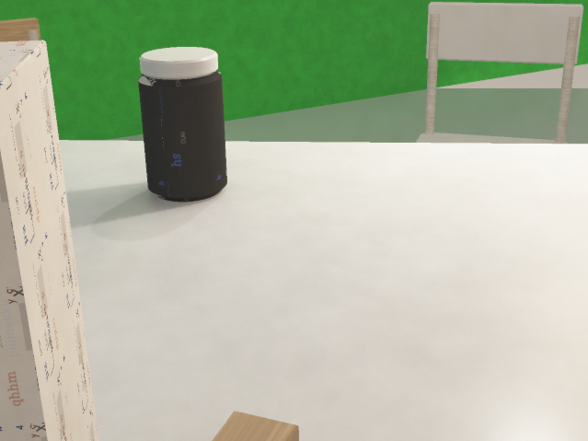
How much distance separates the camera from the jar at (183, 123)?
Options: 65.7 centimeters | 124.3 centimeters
65.7 centimeters
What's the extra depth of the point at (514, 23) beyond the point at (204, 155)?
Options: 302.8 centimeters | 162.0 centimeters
162.0 centimeters
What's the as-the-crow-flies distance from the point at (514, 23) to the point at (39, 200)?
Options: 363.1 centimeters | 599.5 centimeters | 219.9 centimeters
219.9 centimeters
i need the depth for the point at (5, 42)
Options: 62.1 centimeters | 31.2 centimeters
31.2 centimeters
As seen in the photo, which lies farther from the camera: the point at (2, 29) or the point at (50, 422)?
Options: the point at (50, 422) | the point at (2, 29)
the point at (2, 29)
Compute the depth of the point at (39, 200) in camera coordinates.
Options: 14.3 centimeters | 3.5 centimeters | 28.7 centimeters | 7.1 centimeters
28.7 centimeters
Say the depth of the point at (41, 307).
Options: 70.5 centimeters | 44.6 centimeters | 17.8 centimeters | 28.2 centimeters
28.2 centimeters
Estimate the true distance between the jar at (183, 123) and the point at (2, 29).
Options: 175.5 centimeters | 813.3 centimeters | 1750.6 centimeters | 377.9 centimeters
175.5 centimeters
